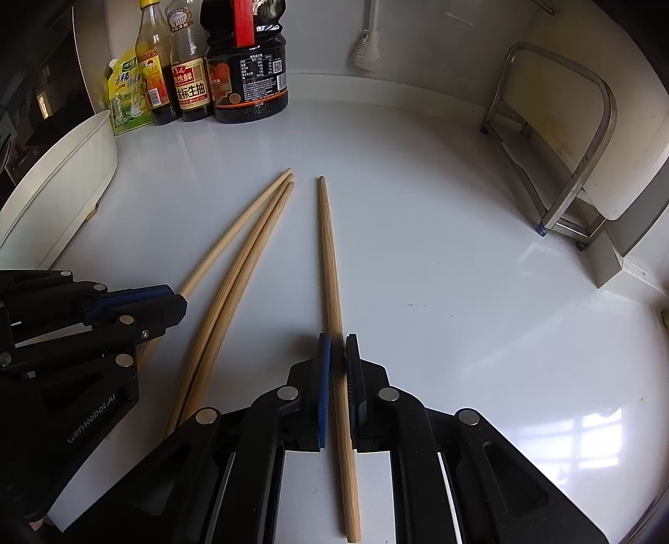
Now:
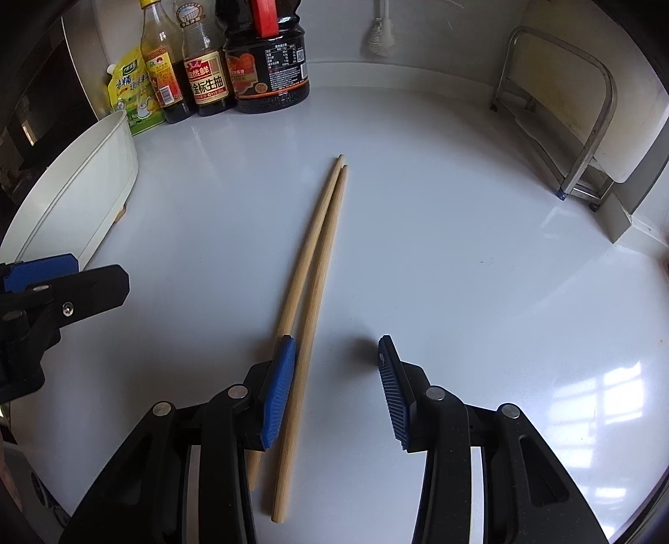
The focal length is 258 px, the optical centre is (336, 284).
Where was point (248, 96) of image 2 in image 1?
[223, 106]
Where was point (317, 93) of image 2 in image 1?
[297, 106]
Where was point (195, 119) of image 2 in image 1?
[179, 123]
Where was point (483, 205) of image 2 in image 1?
[435, 238]
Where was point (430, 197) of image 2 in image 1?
[370, 225]
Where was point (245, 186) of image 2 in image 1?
[192, 201]
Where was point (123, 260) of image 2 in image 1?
[85, 259]
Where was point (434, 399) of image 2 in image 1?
on the gripper
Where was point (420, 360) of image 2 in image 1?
hidden
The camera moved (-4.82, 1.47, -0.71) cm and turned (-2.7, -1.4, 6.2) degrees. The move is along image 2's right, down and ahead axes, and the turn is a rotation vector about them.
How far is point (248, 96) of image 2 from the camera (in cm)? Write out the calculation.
Same point in image 1: (223, 106)
Lens distortion: too large to triangulate
Estimated depth ~ 23.8 cm
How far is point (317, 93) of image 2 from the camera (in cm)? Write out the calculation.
Same point in image 1: (297, 106)
Lens distortion: too large to triangulate
Estimated depth ~ 28.5 cm
